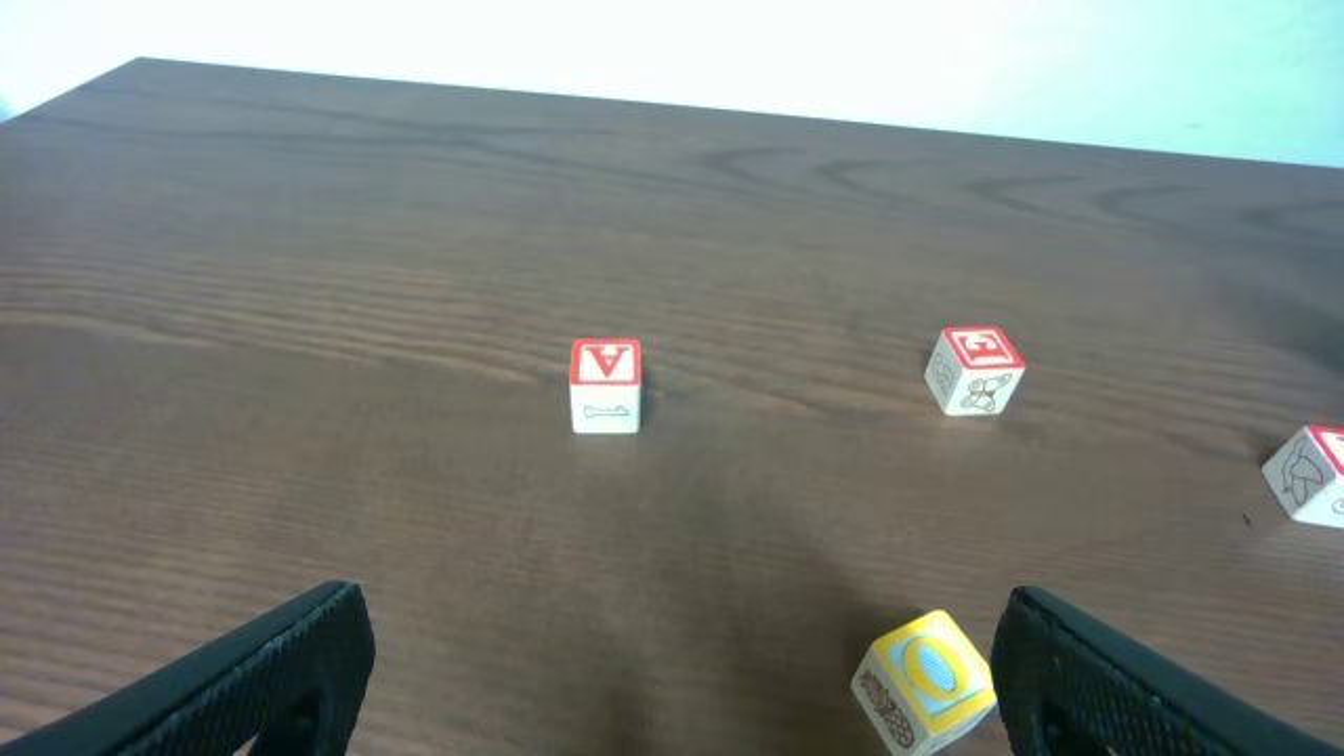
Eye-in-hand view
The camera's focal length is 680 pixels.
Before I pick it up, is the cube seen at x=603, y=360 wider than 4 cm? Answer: no
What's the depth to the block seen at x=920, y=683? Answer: about 20.2 cm
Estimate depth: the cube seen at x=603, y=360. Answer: about 29.8 cm
